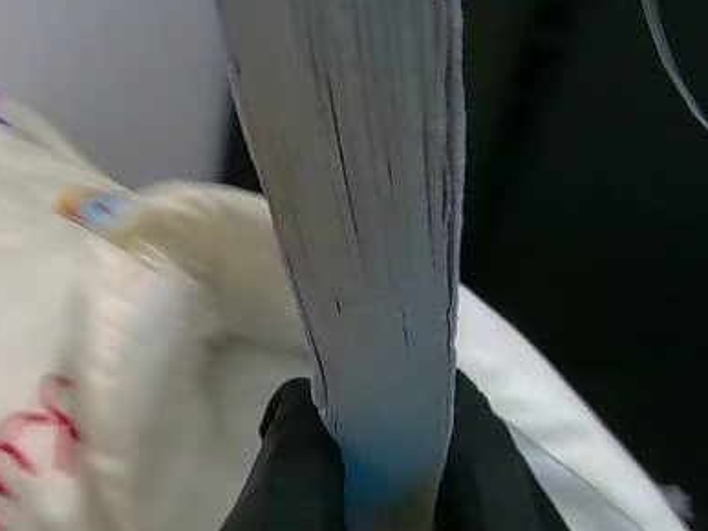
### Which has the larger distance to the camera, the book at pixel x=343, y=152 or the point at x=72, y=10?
the point at x=72, y=10

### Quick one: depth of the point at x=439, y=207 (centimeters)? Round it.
6 cm

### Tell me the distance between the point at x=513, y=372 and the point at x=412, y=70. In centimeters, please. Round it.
27 cm

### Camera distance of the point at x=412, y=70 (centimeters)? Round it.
6 cm

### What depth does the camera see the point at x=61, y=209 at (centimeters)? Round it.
60 cm

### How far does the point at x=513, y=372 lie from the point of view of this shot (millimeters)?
313 mm

